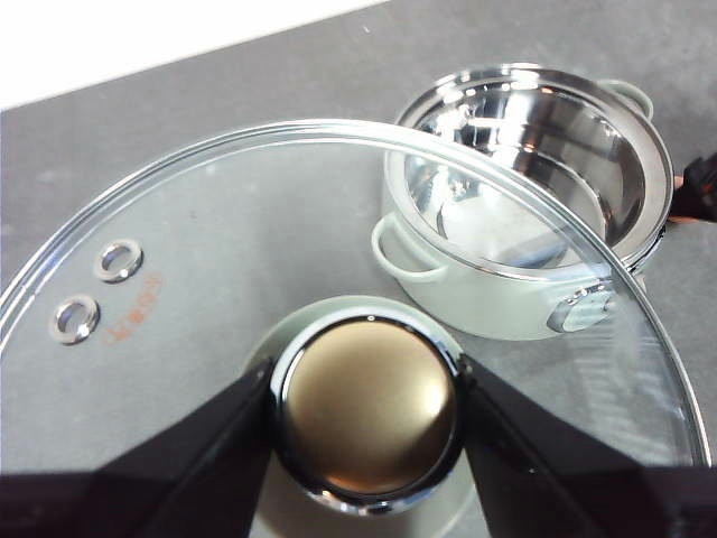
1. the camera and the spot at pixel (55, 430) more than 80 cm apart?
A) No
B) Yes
A
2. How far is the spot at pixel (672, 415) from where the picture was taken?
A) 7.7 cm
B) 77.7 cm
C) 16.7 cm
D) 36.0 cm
C
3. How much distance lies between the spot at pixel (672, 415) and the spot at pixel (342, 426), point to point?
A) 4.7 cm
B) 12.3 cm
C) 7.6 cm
B
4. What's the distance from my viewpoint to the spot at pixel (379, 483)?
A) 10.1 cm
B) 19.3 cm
A
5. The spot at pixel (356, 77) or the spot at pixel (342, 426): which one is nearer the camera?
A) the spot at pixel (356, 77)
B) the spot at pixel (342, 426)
B
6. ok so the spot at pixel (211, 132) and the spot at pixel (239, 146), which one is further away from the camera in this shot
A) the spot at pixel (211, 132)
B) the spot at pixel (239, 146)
A
